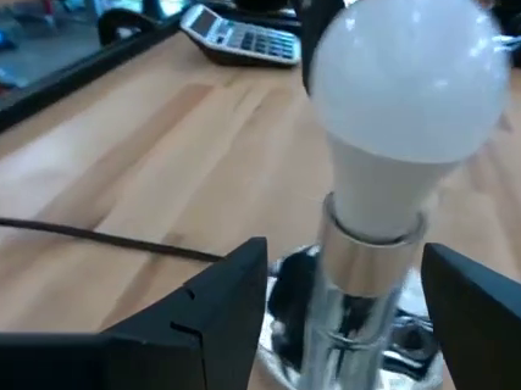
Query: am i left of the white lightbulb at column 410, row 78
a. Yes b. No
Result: a. Yes
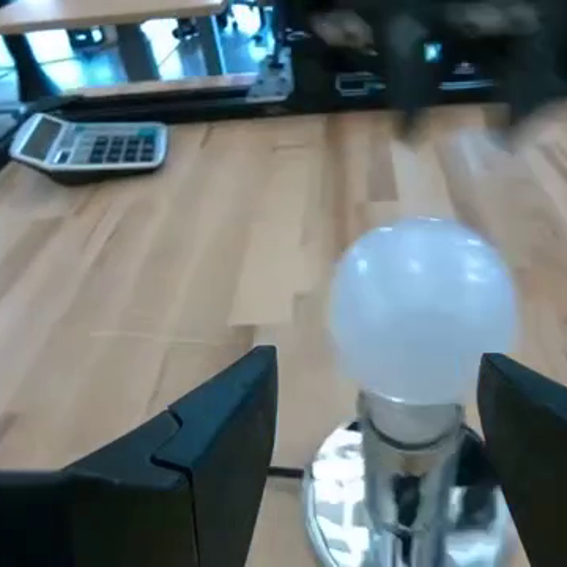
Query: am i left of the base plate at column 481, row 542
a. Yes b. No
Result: a. Yes
